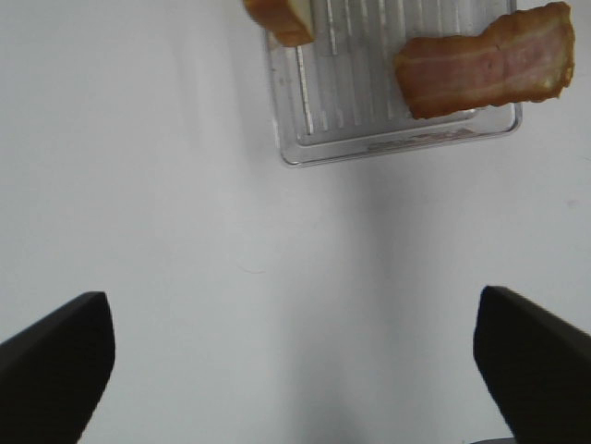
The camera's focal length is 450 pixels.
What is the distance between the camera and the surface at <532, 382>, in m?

about 0.097 m

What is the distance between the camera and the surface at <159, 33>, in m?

about 0.300 m

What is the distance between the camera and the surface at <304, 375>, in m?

about 0.337 m

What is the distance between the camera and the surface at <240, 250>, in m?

about 0.322 m

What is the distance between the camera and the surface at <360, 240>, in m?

about 0.316 m

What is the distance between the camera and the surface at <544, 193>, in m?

about 0.303 m

